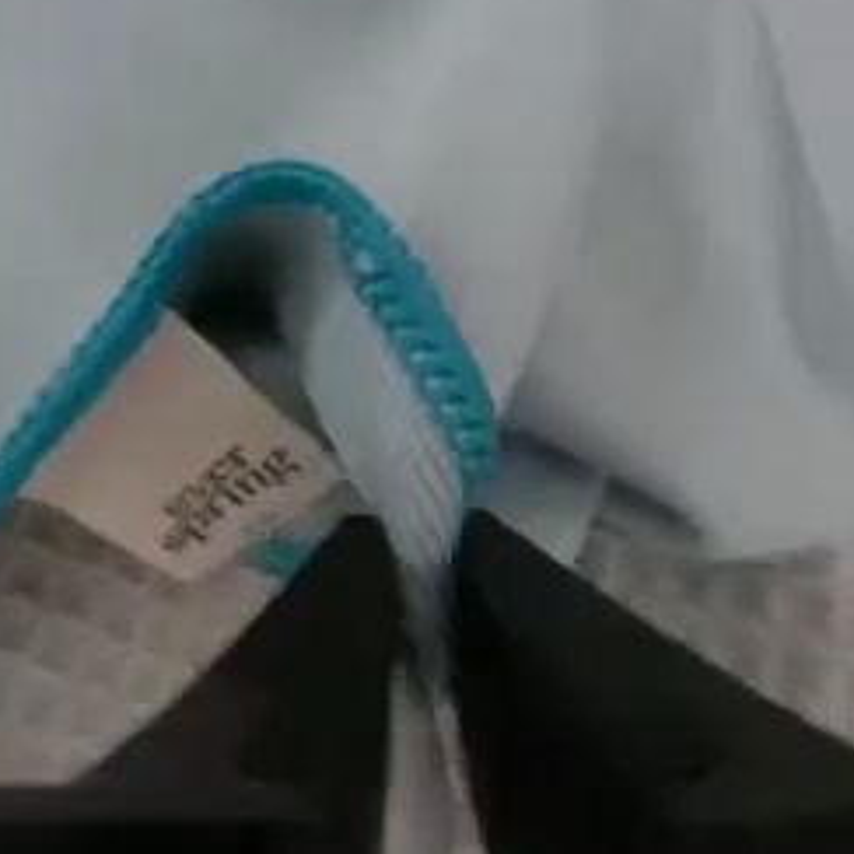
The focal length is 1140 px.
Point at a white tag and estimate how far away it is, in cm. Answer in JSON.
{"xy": [180, 470], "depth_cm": 12.3}
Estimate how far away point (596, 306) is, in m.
0.127
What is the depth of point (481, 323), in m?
0.118
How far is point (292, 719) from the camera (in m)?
0.065
